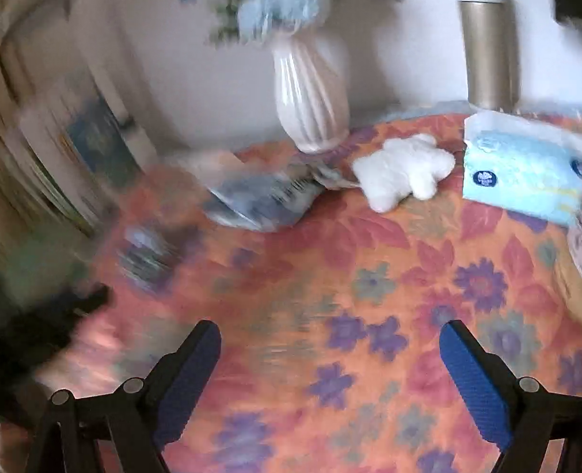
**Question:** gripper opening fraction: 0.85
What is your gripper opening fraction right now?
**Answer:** My gripper opening fraction is 0.85.

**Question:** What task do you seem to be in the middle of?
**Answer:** I seem to be reaching over a table with an open gripper, probably to pick up one of the items on it.

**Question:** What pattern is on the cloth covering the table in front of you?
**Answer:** A floral print

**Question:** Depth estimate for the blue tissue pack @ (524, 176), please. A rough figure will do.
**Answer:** approximately 0.17 m

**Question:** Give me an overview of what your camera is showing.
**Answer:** My open black gripper is over a table covered with a colorful floral cloth. Toward the back there are a white ribbed vase, a small white fluffy object and a blue and white package, with a few blurry items to the left. A pale wall is behind the table.

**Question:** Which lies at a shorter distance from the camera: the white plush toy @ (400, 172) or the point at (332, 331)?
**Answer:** the point at (332, 331)

